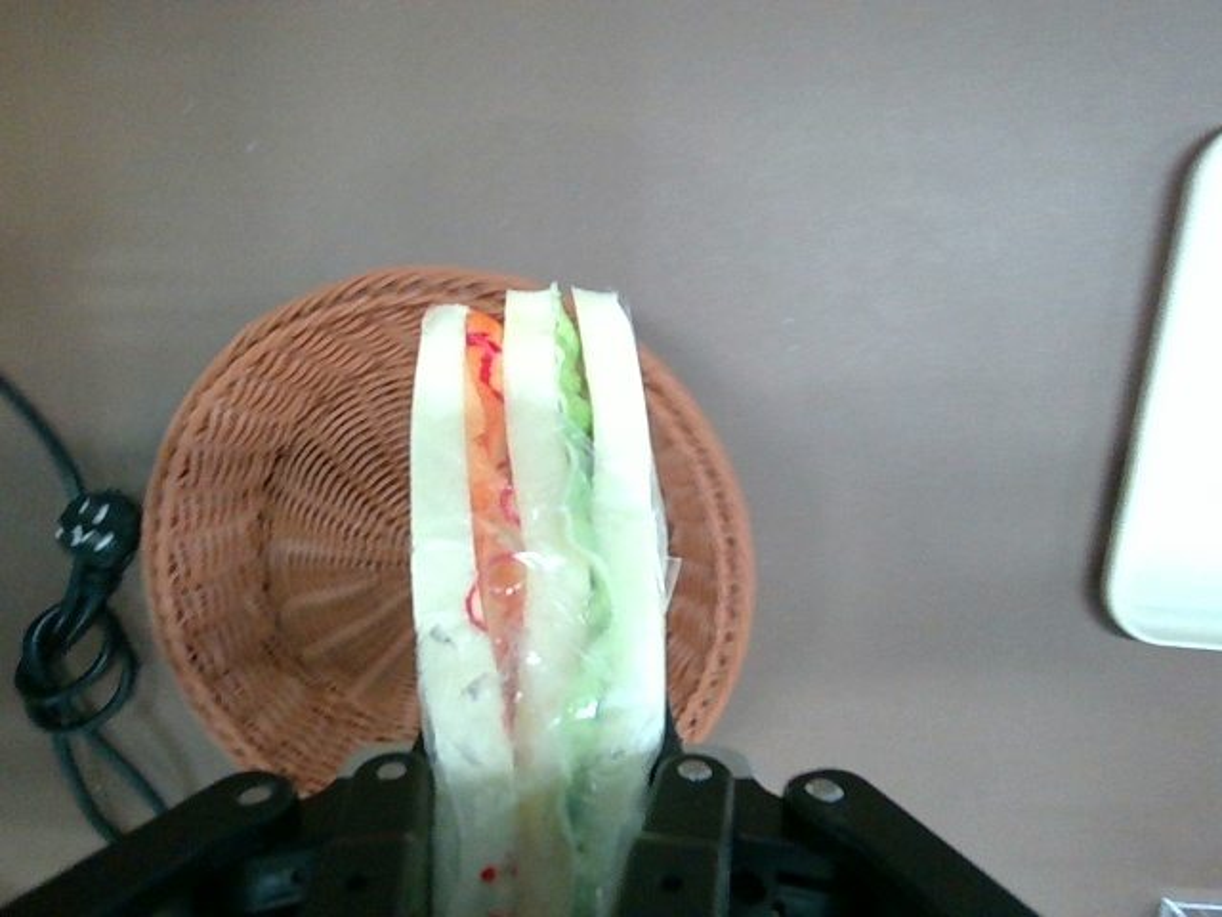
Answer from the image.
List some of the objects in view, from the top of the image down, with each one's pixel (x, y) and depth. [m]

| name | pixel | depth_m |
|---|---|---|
| brown wicker basket | [277, 549] | 0.394 |
| white plastic tray | [1163, 568] | 0.392 |

